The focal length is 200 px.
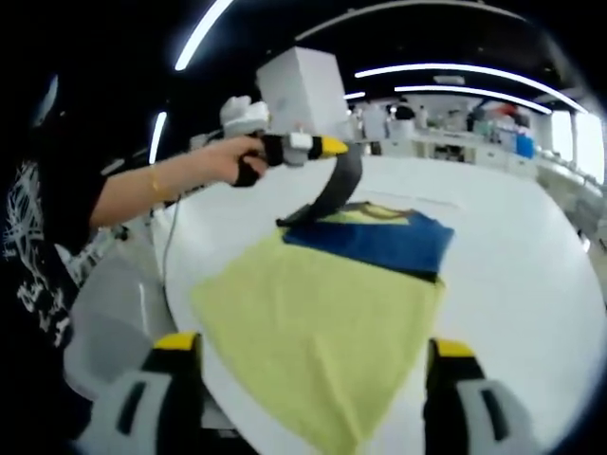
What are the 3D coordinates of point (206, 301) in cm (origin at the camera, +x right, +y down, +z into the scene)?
(-17.6, 9.8, 29.9)

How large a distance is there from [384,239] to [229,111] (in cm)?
31.2

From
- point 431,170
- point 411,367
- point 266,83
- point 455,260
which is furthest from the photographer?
point 266,83

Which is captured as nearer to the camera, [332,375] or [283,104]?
[332,375]

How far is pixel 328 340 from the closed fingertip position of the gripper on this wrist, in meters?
0.086

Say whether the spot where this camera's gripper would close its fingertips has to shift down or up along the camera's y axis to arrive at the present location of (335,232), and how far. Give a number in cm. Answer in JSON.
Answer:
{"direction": "up", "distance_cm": 7.6}

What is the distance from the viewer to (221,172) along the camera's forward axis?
0.781 feet

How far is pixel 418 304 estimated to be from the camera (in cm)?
19.8

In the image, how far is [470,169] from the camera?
0.448 metres

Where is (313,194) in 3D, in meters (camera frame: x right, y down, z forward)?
(0.010, -0.138, 0.546)

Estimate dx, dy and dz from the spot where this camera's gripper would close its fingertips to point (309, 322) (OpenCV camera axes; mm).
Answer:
(-12, 37, 96)

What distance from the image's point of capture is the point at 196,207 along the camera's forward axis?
0.889 metres

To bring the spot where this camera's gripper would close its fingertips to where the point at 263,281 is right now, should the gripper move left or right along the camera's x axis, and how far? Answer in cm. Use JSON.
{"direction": "left", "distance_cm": 8.5}

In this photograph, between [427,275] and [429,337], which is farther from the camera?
[427,275]

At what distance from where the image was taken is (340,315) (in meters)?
0.221

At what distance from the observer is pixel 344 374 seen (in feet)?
0.526

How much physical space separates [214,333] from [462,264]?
35.9cm

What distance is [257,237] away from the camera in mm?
434

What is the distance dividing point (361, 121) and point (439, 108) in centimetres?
356.6

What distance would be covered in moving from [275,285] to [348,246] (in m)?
0.130

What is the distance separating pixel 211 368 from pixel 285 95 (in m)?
3.084

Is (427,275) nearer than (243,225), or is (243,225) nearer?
(427,275)

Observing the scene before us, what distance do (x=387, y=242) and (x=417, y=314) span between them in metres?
0.137

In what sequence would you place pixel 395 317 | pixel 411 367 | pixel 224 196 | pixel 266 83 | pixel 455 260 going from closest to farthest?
1. pixel 411 367
2. pixel 395 317
3. pixel 455 260
4. pixel 224 196
5. pixel 266 83

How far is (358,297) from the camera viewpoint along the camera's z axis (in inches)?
9.28

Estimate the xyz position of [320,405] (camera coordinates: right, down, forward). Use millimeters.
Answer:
(9, 148, 140)

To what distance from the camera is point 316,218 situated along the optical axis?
0.403 m
